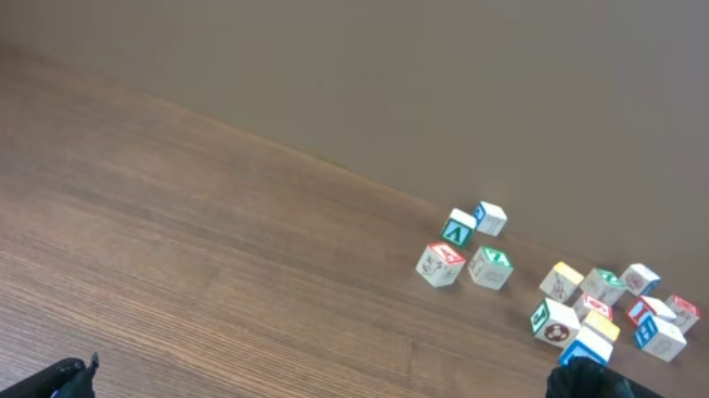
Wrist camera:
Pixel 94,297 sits 305 mm from the camera.
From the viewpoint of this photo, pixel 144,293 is 324 mm away.
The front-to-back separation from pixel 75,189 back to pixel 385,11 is 157 mm.
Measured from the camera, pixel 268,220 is 460 mm away.
